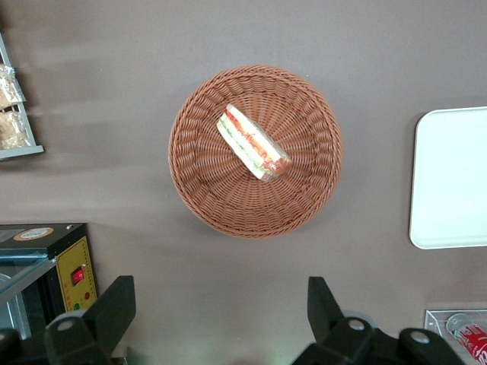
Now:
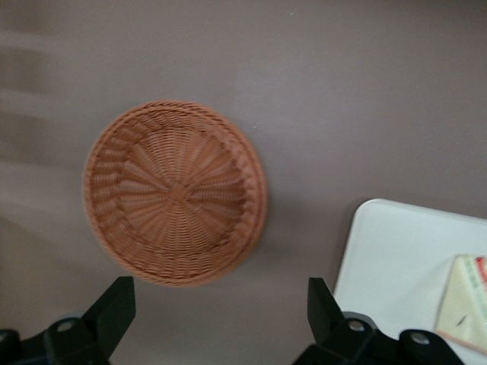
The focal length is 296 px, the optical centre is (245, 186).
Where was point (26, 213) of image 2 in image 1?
[116, 212]
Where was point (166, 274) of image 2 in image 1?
[263, 228]
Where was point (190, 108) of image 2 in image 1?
[253, 71]
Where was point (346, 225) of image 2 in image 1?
[409, 142]
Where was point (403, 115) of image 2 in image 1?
[444, 25]
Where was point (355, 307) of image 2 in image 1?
[432, 213]
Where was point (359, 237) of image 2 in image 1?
[424, 150]
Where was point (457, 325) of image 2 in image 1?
out of view
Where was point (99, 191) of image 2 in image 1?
[184, 171]
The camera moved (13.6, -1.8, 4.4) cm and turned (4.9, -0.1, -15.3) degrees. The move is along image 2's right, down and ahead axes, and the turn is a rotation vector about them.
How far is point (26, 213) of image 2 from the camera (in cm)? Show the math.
Same point in image 1: (116, 212)
Lens distortion: small
Without the rotation = (116, 212) rotated by (-4.9, 0.1, 15.3) degrees = (110, 202)
Disparity in x = 110 - 26 = 84 px
Pixels from centre = 110 - 245 = -135 px
Depth = (focal length · move right - pixels from centre · move ahead) / disparity = (296 · 13.6 - (-135) · 4.4) / 84 = (4025.6 - (-594)) / 84 = 4619.6 / 84 = 55.0 cm
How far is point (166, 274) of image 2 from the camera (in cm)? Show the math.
Same point in image 1: (263, 228)
Lens distortion: small
Without the rotation = (263, 228) rotated by (-4.9, 0.1, 15.3) degrees = (248, 257)
Disparity in x = 248 - 166 = 82 px
Pixels from centre = 248 - 245 = 3 px
Depth = (focal length · move right - pixels from centre · move ahead) / disparity = (296 · 13.6 - 3 · 4.4) / 82 = (4025.6 - 13.2) / 82 = 4012.4 / 82 = 48.9 cm
